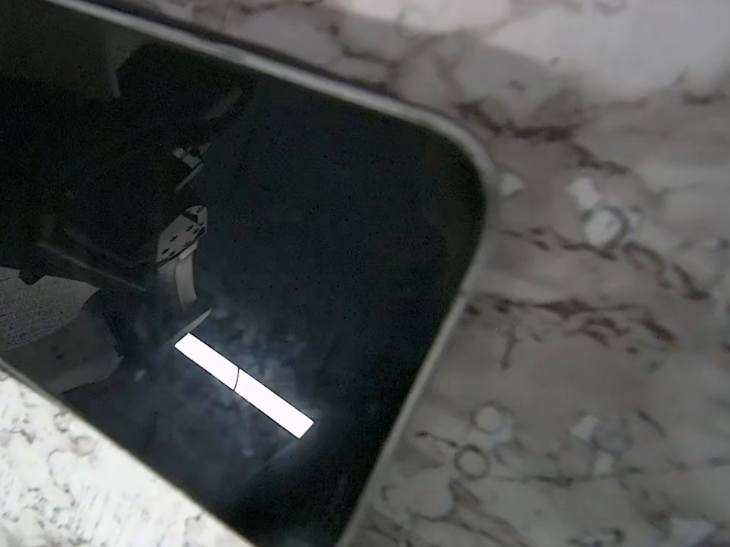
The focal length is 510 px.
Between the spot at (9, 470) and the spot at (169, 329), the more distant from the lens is the spot at (9, 470).
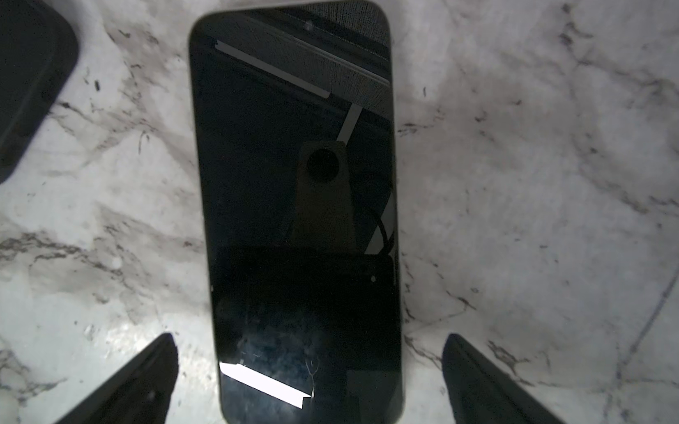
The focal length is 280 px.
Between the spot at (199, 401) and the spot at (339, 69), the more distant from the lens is the spot at (199, 401).
